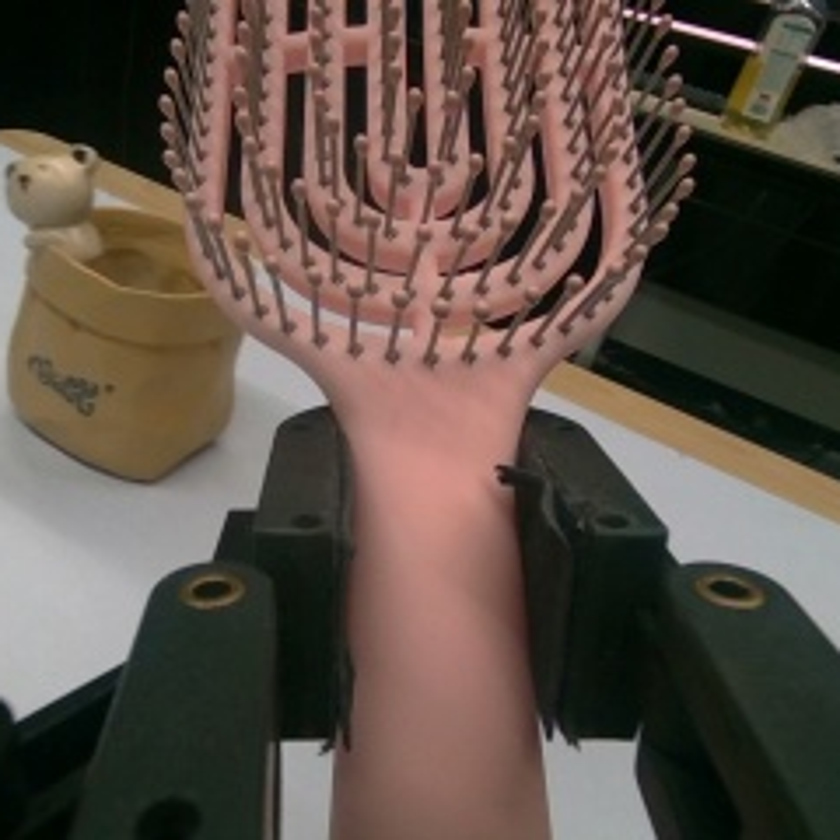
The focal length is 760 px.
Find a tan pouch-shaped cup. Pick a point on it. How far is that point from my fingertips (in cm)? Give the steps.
Where the fingertips would meet: at (419, 464), depth ≈ 11.2 cm
Tan pouch-shaped cup: at (117, 372), depth ≈ 25.4 cm
Ahead = object depth − fingertip depth = 25.4 − 11.2 = 14.2 cm
Right of the fingertips ≈ -8.9 cm
Down from the fingertips ≈ -2.2 cm
Distance = √(ahead² + right² + down²) = √(14.2² + (-8.9)² + (-2.2)²) = 16.9 cm
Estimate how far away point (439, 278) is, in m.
0.092
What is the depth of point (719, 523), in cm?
34.8
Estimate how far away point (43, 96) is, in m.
1.315
